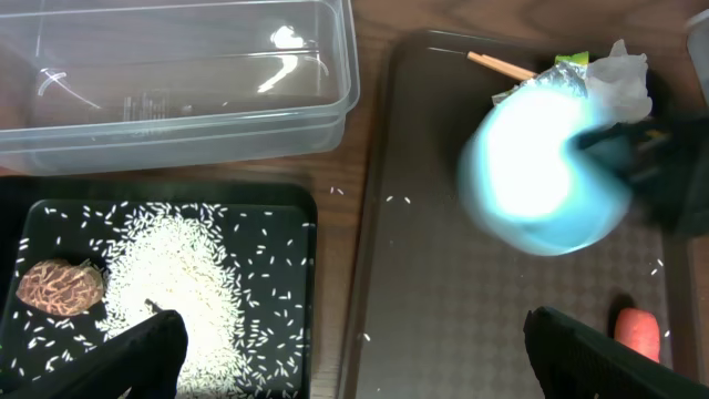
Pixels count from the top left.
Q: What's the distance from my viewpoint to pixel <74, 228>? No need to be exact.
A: 0.32 m
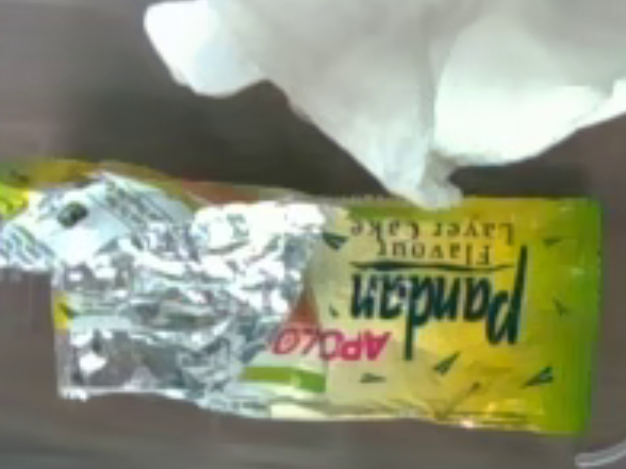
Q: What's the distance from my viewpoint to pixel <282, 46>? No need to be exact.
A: 0.21 m
